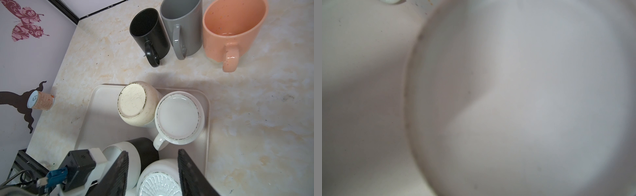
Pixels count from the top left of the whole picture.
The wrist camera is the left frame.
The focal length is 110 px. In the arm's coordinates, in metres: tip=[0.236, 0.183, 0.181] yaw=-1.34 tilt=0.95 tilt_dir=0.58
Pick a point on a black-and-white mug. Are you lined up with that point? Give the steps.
Black-and-white mug: at (144, 146)
Where the gripper would land if it went straight down: (185, 147)
Gap right in the image ≈ -0.076 m
Gap up in the image ≈ 0.004 m
Image right, in the arm's axes = (cos(yaw), sin(yaw)) = (cos(-1.34), sin(-1.34)) = (0.229, -0.973)
Image up, in the arm's axes = (-sin(yaw), cos(yaw)) = (0.973, 0.229)
Move = gap right · image right + gap up · image up = -0.076 · (0.229, -0.973) + 0.004 · (0.973, 0.229) = (-0.014, 0.075) m
New position = tip + move = (0.236, 0.183) + (-0.014, 0.075) = (0.222, 0.258) m
Length of the move = √((-0.014)² + 0.075²) = 0.076 m
Lined up (within 0.02 m)? 0.076 ≥ 0.02, so no
